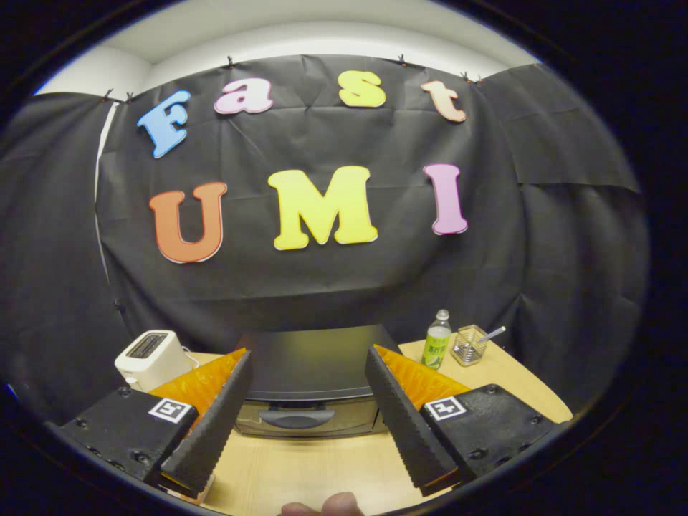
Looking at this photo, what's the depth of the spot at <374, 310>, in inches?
31 inches
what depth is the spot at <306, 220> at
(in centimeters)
76 centimeters
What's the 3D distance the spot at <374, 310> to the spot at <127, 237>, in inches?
39 inches
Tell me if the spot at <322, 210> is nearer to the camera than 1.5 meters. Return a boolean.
true
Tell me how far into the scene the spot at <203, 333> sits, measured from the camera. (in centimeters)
69 centimeters
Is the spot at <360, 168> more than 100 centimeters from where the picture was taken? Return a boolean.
false
